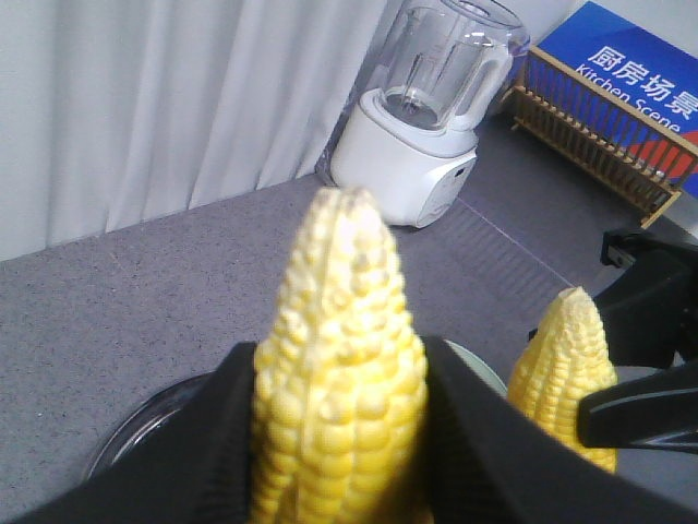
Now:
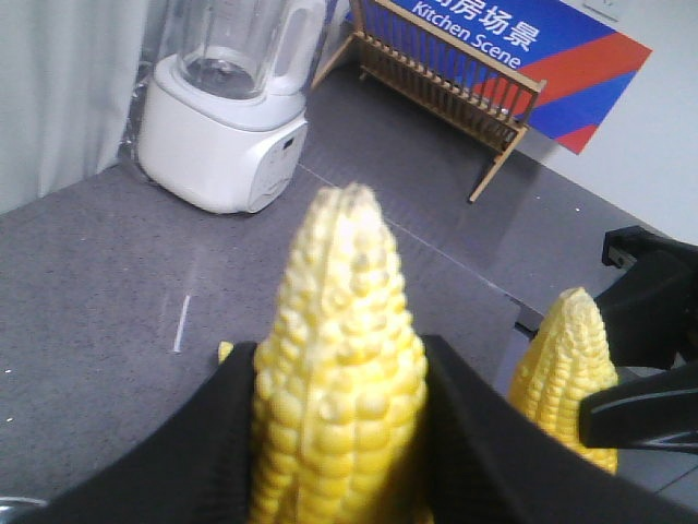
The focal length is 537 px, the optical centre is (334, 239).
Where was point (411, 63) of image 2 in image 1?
[568, 119]
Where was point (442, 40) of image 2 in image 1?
[605, 100]
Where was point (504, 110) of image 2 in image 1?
[659, 173]
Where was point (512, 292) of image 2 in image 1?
hidden
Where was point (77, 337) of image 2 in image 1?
hidden
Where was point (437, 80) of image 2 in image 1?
[593, 137]
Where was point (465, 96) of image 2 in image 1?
[619, 155]
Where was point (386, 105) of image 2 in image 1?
[536, 155]
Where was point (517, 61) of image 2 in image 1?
[676, 128]
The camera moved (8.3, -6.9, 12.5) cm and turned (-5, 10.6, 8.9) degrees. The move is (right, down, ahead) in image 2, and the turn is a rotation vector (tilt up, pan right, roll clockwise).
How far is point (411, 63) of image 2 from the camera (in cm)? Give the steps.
Same point in image 1: (568, 119)
Lens distortion: small
Corrected for the turn = (568, 119) rotated by (5, -10.6, -8.9) degrees = (438, 51)
Parallax in x = 438 - 411 = 27 px
Pixels from centre = 438 - 334 = 104 px
Depth = (focal length * move right - pixels from centre * move ahead) / parallax = (537 * 8.3 - 104 * 12.5) / 27 = (4457.1 - 1300) / 27 = 3157.1 / 27 = 116.9 cm
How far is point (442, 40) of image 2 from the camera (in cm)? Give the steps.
Same point in image 1: (605, 100)
Lens distortion: small
Corrected for the turn = (605, 100) rotated by (5, -10.6, -8.9) degrees = (469, 29)
Parallax in x = 469 - 442 = 27 px
Pixels from centre = 469 - 334 = 135 px
Depth = (focal length * move right - pixels from centre * move ahead) / parallax = (537 * 8.3 - 135 * 12.5) / 27 = (4457.1 - 1687.5) / 27 = 2769.6 / 27 = 102.6 cm
